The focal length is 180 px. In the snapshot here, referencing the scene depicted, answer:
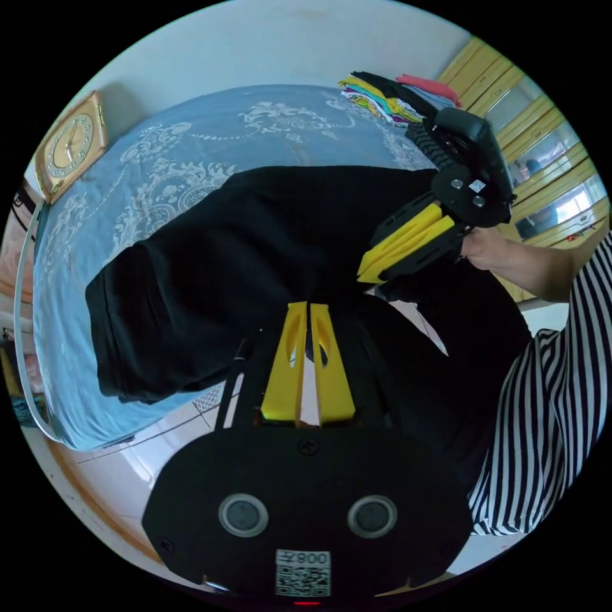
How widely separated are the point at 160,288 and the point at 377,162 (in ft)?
2.041

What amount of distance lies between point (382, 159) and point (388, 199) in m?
0.228

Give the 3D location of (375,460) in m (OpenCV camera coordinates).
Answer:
(0.021, 0.046, 0.041)

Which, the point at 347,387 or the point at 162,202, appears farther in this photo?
the point at 162,202

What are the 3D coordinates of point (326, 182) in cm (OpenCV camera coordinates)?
(3.9, -27.6, 32.4)

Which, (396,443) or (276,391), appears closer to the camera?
(396,443)

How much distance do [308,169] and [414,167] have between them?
0.447 meters

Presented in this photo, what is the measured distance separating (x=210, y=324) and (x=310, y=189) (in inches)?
12.22

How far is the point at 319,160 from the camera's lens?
35.6 cm

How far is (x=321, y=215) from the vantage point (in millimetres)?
298

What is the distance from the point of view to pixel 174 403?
234 mm

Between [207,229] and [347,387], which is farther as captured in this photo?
[207,229]

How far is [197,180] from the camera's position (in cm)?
28.3

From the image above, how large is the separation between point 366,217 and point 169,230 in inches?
14.35

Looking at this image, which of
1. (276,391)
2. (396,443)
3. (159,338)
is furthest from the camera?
(159,338)

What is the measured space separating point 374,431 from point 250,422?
44 millimetres

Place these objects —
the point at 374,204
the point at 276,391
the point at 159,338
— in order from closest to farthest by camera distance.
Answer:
the point at 276,391
the point at 159,338
the point at 374,204

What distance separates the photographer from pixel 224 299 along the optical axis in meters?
0.227

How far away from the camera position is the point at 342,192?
0.328 m

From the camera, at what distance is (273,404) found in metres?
0.064

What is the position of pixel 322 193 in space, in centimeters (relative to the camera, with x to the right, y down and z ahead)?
(3.1, -23.8, 31.5)

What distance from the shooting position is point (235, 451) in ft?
0.144

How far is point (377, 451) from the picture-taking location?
0.044m
